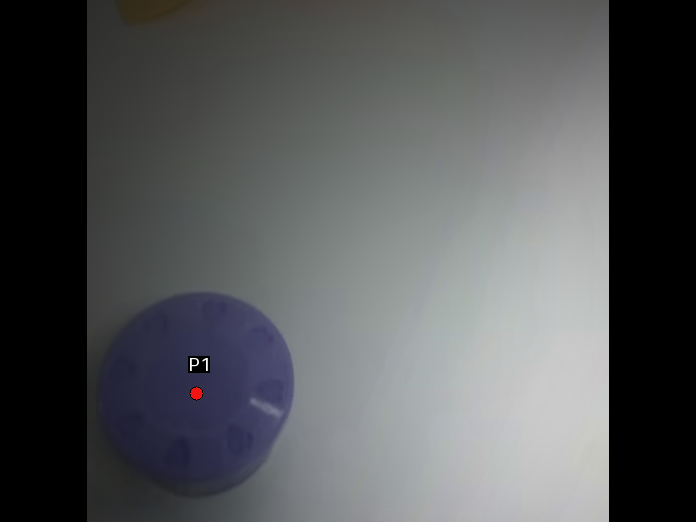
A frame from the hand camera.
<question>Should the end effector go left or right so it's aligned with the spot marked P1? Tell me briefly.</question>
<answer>Left, as far as I can tell.</answer>
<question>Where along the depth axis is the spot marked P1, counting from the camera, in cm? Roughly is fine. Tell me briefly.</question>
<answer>32 centimeters, roughly.</answer>
